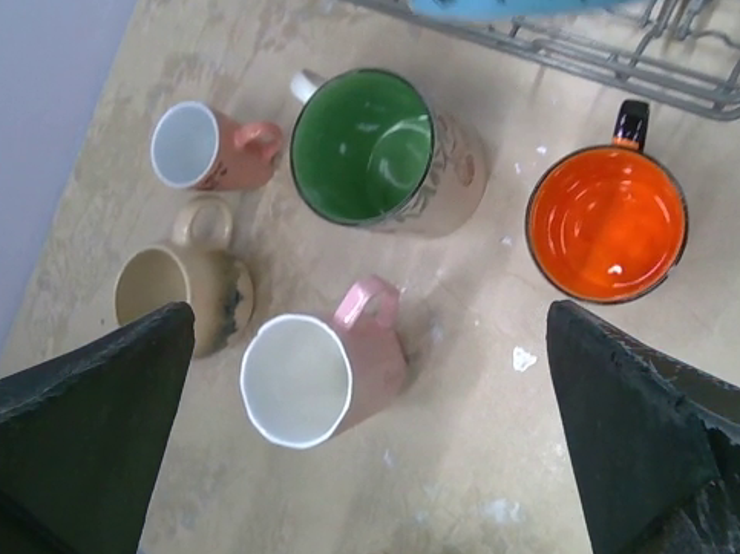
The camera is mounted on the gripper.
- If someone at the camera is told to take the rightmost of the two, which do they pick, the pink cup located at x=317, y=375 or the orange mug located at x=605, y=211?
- the orange mug
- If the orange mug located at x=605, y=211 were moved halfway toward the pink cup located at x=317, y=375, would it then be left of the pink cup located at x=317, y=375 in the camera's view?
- no
